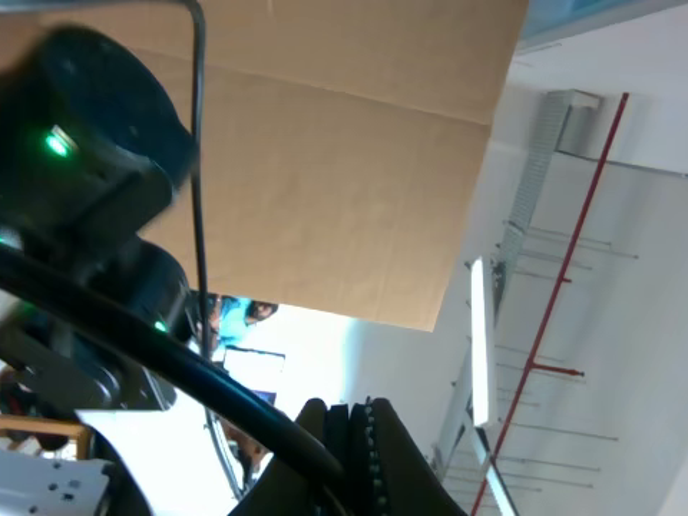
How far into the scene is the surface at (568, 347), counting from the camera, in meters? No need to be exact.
It's 3.17 meters away.
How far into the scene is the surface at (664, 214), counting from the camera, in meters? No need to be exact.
It's 2.45 meters away.
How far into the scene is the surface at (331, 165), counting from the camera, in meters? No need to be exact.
It's 0.81 meters away.
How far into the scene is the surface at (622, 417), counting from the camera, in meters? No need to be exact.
It's 2.83 meters away.
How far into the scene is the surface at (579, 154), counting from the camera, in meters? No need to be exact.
It's 2.87 meters away.
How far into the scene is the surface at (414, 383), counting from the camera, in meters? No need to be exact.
It's 3.76 meters away.
